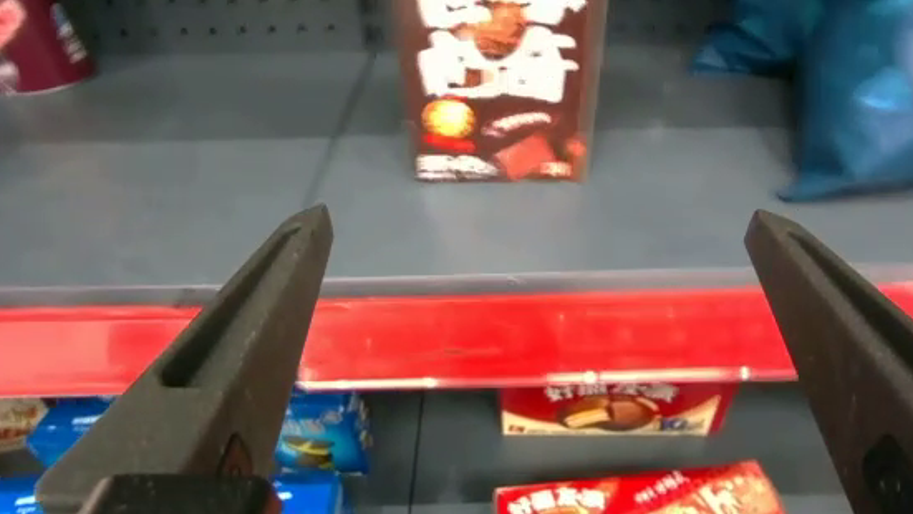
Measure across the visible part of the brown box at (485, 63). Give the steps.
Real size: about 9.0 cm
Edge pixels: (401, 63), (599, 63)
Size in pixels = 599 - 401 = 198 px
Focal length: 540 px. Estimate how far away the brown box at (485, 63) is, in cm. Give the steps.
Distance = focal length * real size / size in pixels = 540 * 9.0 / 198 = 24.5 cm
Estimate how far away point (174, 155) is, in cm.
31.4
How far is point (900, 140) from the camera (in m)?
0.23
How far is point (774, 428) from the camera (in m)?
0.59
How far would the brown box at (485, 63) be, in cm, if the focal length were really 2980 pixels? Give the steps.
Distance = focal length * real size / size in pixels = 2980 * 9.0 / 198 = 135.5 cm
